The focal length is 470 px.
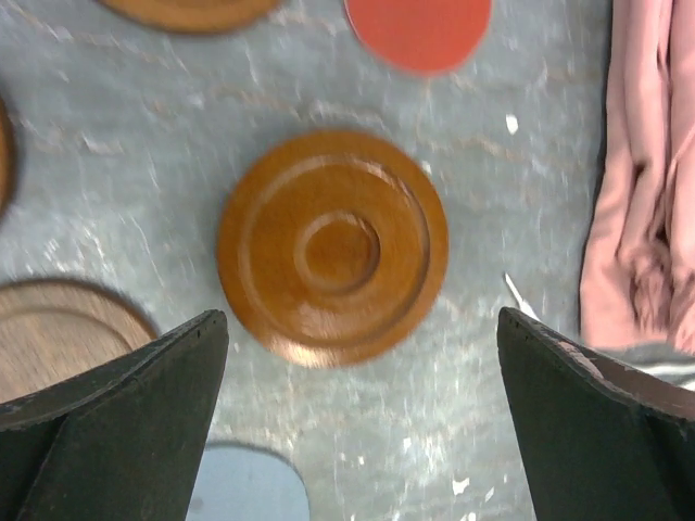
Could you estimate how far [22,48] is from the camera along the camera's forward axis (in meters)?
0.180

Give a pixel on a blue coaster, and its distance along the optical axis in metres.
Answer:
(251, 485), 0.225 metres

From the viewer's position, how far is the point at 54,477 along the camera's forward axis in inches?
2.70

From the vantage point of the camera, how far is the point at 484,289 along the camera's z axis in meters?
0.252

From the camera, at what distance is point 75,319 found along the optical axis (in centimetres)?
19.4

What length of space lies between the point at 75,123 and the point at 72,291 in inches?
2.62

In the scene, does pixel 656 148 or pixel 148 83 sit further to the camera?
pixel 656 148

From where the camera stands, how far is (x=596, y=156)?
0.264 metres

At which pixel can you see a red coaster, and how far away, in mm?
(419, 27), 223 mm

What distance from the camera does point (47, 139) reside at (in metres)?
0.185

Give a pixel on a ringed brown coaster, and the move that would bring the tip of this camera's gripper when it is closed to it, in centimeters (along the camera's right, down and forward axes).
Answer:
(332, 246), offset (-1.1, -2.5, 6.8)

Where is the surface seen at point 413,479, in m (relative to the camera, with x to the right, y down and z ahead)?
(0.036, 0.119, 0.253)

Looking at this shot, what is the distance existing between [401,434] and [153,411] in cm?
17.4

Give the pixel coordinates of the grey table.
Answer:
[115,141]

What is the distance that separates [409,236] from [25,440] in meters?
0.181

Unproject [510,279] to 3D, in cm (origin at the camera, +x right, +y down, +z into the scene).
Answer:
(9.1, 1.1, 25.7)

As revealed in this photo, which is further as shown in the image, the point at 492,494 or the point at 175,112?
the point at 492,494

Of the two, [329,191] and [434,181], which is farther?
[434,181]

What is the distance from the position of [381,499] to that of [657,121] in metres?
0.242

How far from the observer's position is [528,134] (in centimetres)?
24.9

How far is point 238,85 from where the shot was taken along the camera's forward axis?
0.203m
